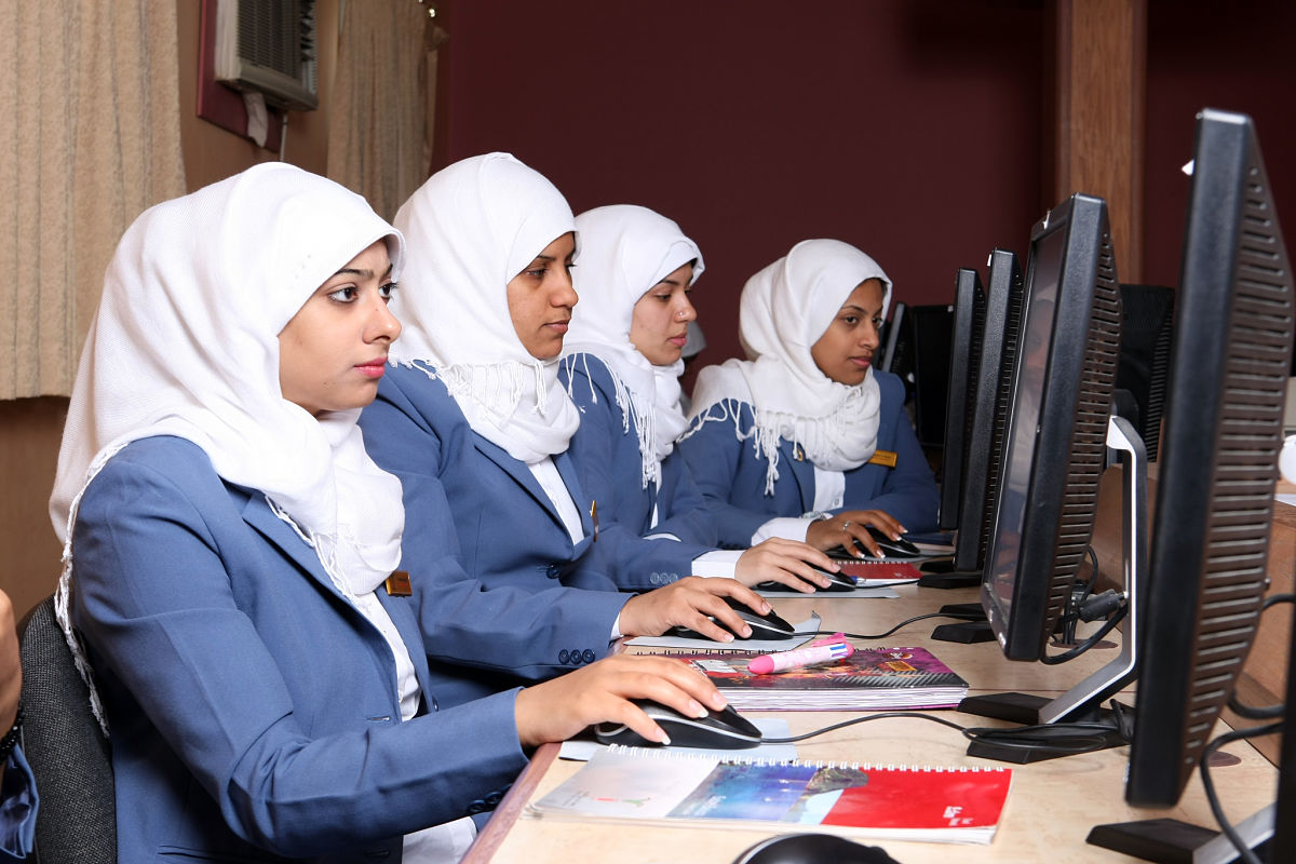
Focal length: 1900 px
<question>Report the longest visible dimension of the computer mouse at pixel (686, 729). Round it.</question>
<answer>approx. 4 inches</answer>
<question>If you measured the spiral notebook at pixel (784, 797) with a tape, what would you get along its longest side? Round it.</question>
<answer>approx. 11 inches</answer>
